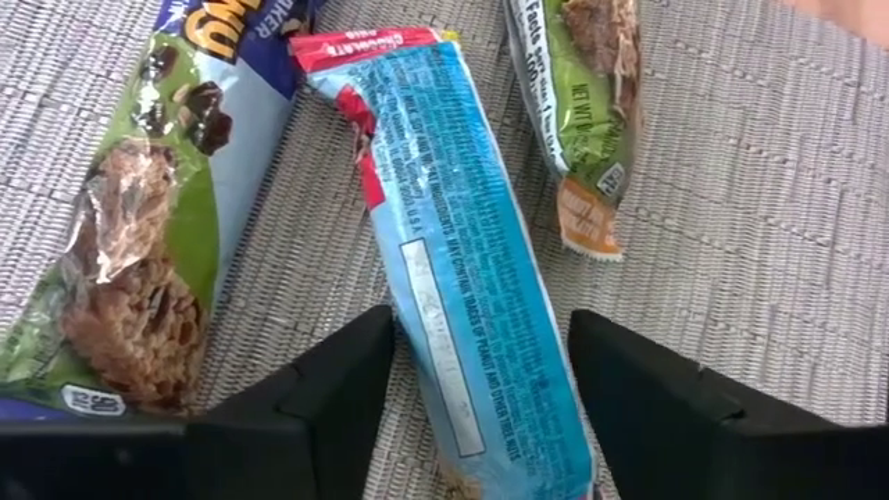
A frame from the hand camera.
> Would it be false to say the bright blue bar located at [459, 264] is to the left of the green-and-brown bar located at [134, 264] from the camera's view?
yes
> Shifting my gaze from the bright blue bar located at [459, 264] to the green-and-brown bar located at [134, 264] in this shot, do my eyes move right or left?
left
